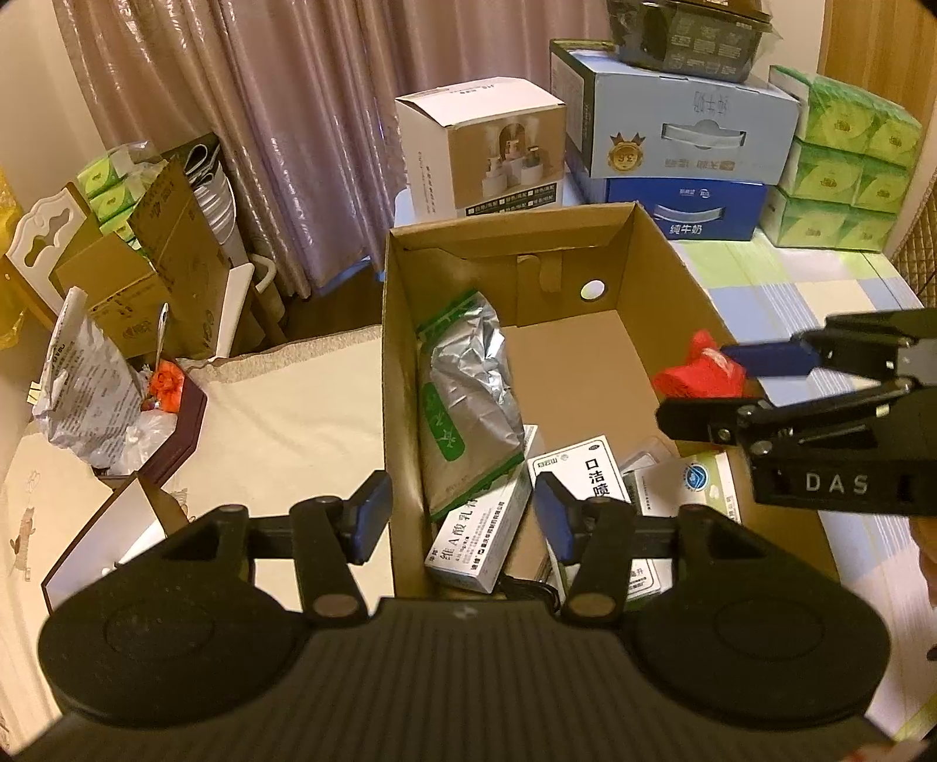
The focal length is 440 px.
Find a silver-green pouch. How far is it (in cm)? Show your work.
Pixel: (475, 399)
Edges: (419, 409), (516, 403)
Apparent size = √((516 − 419)² + (409 − 403)²) = 97 px
Real size ≈ 7.2 cm
Depth = focal length × real size ÷ apparent size = 440 × 7.2 ÷ 97 = 32.7 cm
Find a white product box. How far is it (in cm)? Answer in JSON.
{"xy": [486, 153], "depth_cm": 37.0}
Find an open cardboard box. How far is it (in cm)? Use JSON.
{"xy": [387, 352], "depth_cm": 26.3}
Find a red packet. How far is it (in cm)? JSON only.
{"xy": [697, 376], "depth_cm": 17.0}
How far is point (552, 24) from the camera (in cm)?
101.3
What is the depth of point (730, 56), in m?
0.31
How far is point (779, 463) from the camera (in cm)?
10.3
